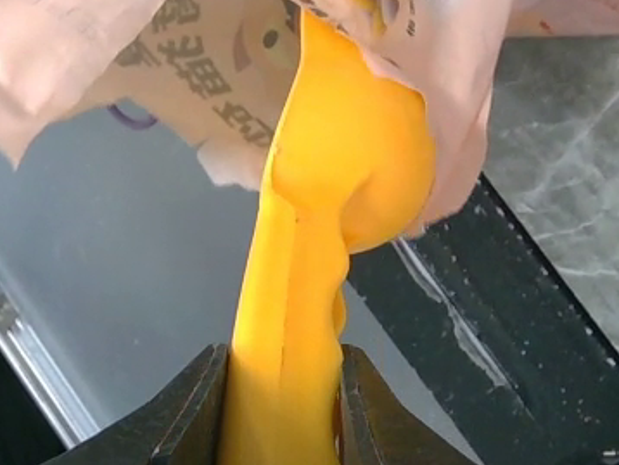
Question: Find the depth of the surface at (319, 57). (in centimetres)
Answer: 18.7 cm.

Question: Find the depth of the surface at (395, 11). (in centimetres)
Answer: 18.1 cm.

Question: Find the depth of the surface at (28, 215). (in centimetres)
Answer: 65.7 cm.

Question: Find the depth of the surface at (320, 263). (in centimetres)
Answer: 14.8 cm.

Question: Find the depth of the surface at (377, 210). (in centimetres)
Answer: 17.7 cm.

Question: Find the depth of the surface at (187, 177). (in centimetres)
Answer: 51.4 cm.

